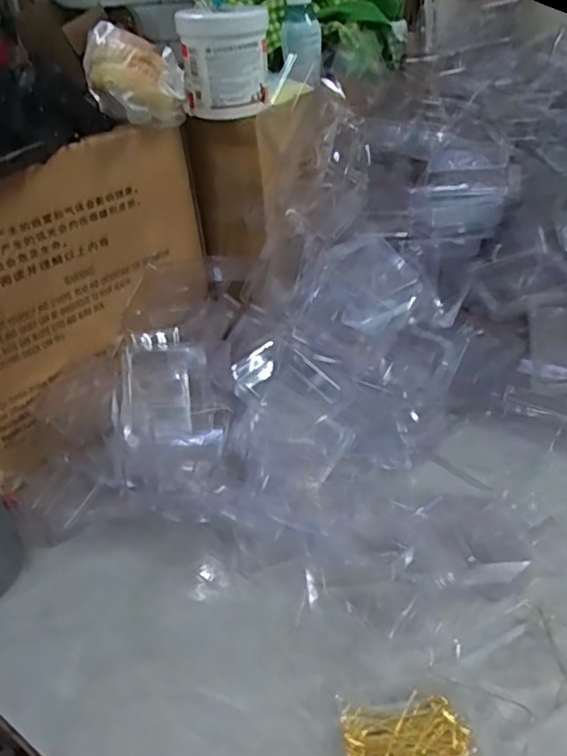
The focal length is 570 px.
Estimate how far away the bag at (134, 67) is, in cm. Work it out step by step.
Edges: (135, 34), (136, 125)
True size ≈ 7.5 cm
Apparent size = sqrt((136 - 135)^2 + (125 - 34)^2) = 91 px
Distance from the camera = focal length * true size / apparent size = 570 * 7.5 / 91 = 47.0 cm
